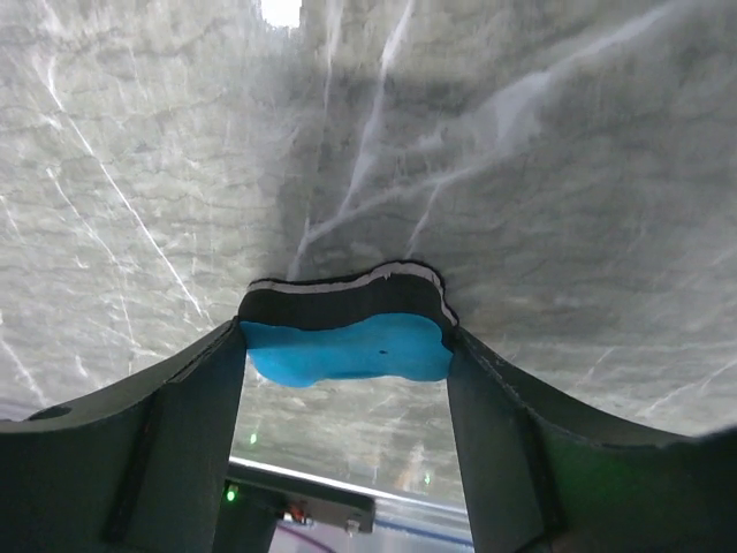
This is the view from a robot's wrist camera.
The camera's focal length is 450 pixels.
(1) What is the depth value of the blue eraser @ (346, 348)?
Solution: ~136 mm.
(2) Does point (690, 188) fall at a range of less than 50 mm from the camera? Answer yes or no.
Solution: No.
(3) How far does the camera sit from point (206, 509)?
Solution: ~108 mm.
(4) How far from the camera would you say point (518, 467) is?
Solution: ~76 mm.
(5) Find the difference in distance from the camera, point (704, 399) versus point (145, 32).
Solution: ~52 mm.
